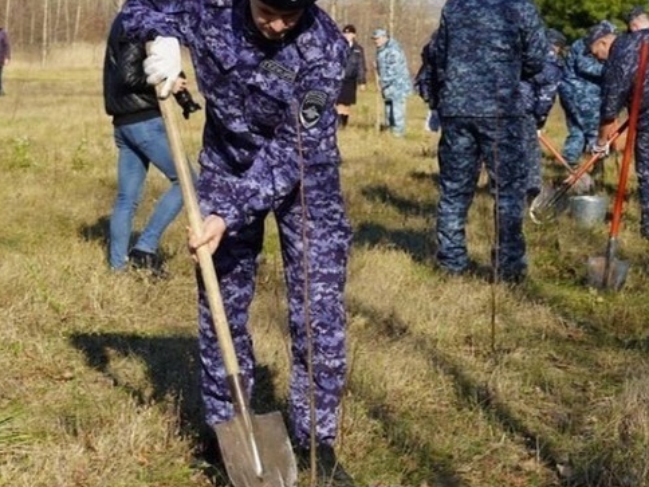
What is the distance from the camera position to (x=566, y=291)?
8564 millimetres

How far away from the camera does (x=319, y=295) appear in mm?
4689

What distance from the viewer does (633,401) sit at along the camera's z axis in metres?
5.84

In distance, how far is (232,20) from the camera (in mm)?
4377

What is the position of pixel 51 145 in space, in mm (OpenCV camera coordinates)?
(-3655, -1315, 17041)

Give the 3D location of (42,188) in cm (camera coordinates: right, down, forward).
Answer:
(-289, -57, 1303)

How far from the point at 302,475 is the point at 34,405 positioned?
1.53m

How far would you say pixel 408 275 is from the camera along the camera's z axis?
335 inches

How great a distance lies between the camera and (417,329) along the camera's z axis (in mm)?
7178

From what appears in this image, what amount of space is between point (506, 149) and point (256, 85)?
3.98 m

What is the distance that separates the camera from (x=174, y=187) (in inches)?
339

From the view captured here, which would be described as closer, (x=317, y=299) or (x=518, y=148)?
(x=317, y=299)

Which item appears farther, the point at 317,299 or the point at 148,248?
the point at 148,248

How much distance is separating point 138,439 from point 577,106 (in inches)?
433

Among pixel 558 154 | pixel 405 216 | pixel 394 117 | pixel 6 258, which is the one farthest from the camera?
pixel 394 117

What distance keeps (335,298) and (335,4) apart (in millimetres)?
26399

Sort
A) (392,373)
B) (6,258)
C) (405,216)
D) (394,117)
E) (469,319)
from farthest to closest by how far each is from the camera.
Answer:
(394,117) → (405,216) → (6,258) → (469,319) → (392,373)

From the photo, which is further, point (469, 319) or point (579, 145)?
point (579, 145)

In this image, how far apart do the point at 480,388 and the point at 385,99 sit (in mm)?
15066

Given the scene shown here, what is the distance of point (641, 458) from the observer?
5.14 meters

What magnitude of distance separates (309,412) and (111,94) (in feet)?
12.6

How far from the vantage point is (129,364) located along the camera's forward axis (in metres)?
6.40

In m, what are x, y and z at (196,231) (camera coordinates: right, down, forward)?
(-0.43, -0.04, 4.23)
